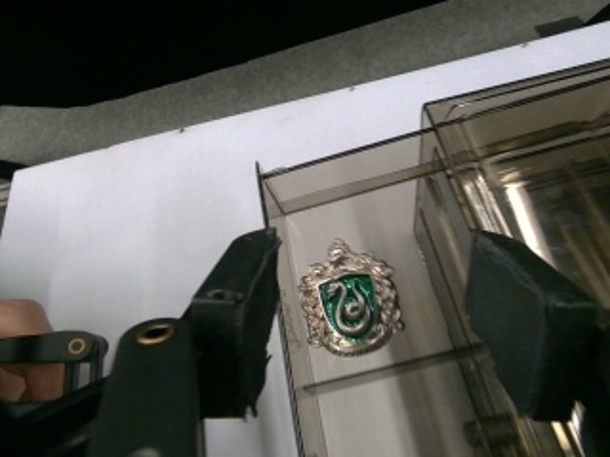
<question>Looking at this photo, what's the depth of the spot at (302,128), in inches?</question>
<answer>11.3</answer>
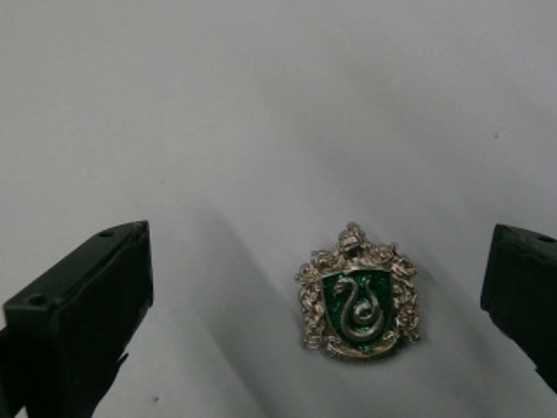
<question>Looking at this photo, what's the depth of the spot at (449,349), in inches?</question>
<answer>4.2</answer>
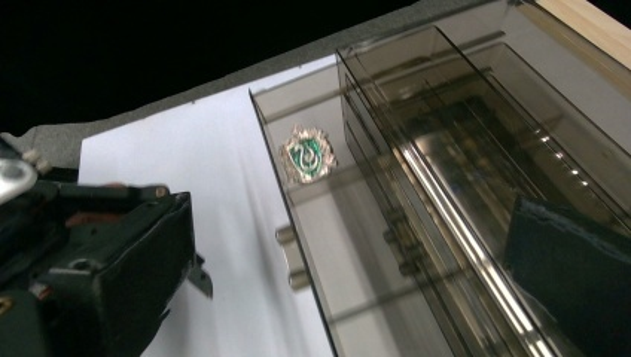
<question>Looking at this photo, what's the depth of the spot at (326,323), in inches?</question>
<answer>5.6</answer>
